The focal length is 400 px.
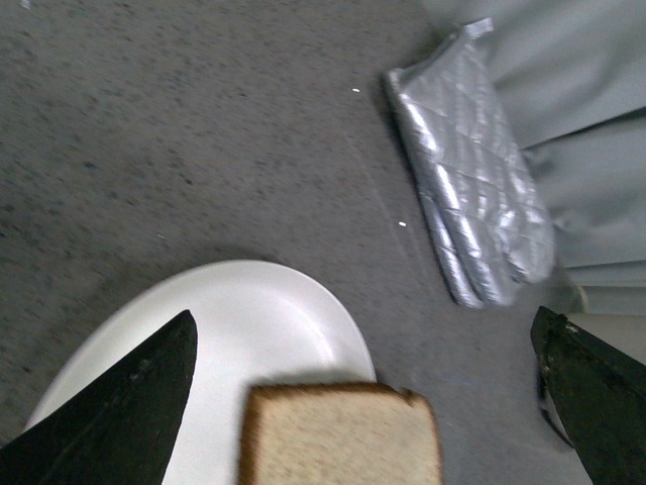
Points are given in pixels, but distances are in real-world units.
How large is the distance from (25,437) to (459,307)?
36.0 centimetres

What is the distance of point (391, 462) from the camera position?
9.35 inches

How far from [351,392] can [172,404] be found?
0.515ft

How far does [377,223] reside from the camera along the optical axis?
0.299 metres

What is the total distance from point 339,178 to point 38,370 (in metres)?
0.196

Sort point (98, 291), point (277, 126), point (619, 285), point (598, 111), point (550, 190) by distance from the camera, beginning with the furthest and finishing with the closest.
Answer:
1. point (619, 285)
2. point (550, 190)
3. point (598, 111)
4. point (277, 126)
5. point (98, 291)

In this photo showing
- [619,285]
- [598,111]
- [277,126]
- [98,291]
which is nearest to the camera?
[98,291]

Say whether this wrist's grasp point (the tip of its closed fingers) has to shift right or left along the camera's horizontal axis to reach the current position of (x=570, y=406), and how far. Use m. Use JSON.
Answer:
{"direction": "right", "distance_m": 0.044}

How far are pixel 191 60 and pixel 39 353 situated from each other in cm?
15.0

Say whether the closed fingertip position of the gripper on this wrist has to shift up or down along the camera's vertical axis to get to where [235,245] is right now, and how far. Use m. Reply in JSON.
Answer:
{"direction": "up", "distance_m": 0.020}

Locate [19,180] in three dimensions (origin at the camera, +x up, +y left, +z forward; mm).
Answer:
(25, 112, 148)

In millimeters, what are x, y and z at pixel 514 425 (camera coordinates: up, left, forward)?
(-194, -210, 438)

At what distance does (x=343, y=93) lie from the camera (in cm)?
28.5

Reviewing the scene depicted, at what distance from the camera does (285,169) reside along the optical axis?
0.788 feet

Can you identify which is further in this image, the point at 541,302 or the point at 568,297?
the point at 568,297

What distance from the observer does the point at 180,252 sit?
18.9cm

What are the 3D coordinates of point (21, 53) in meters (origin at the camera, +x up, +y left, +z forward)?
(0.074, 0.115, 0.152)

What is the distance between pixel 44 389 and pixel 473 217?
30.1 centimetres

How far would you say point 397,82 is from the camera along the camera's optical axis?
0.966 ft

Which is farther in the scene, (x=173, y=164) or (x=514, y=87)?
(x=514, y=87)

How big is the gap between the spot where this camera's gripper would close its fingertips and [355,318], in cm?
17.6

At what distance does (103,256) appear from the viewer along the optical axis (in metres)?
0.166

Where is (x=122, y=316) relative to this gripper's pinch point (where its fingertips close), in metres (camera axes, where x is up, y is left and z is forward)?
(-0.007, 0.085, 0.048)

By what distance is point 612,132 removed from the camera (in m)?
0.407

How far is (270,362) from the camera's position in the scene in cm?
21.9

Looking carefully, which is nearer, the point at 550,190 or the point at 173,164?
the point at 173,164

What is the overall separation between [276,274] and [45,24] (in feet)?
0.465
